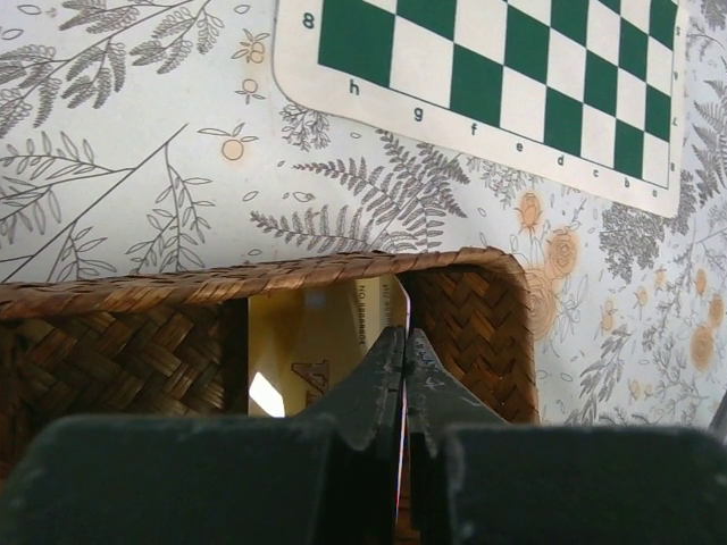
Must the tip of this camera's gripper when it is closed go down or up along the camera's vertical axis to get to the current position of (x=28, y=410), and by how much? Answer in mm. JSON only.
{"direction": "down", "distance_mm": 23}

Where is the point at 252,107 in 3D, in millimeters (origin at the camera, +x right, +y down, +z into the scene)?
(-44, -67, 202)

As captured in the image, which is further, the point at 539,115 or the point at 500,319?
the point at 539,115

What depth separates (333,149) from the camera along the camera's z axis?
220mm

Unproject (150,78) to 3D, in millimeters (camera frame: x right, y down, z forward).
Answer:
(-76, -70, 184)

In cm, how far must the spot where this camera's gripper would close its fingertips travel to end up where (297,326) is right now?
5.3

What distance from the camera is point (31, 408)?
0.164m

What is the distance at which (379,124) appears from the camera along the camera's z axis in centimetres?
23.1

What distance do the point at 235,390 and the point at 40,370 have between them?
0.063m

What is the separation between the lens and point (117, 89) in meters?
0.179

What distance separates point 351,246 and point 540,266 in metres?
0.128

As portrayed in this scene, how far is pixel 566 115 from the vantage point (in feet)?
0.979

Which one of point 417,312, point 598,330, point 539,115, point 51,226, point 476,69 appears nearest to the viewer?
point 51,226

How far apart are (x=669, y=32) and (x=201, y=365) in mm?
414

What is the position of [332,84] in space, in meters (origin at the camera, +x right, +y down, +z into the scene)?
(-0.013, -0.083, 0.219)

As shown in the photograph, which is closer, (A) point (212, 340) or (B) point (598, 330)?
(A) point (212, 340)

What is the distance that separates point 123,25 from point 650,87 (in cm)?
34.7

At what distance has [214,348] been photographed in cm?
19.2

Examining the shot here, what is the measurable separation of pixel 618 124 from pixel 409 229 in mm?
198

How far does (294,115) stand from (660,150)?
0.296m

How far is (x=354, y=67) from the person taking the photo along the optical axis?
22.4 cm

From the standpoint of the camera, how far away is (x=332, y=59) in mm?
219

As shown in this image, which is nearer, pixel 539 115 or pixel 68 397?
pixel 68 397

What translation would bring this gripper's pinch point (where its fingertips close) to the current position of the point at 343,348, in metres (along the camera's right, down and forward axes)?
(-0.019, 0.009, 0.039)

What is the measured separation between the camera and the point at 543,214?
0.947ft

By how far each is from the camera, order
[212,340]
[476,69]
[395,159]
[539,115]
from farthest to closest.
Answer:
[539,115] → [476,69] → [395,159] → [212,340]

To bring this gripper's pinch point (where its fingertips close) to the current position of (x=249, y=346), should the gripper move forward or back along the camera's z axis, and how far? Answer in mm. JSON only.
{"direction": "forward", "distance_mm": 37}
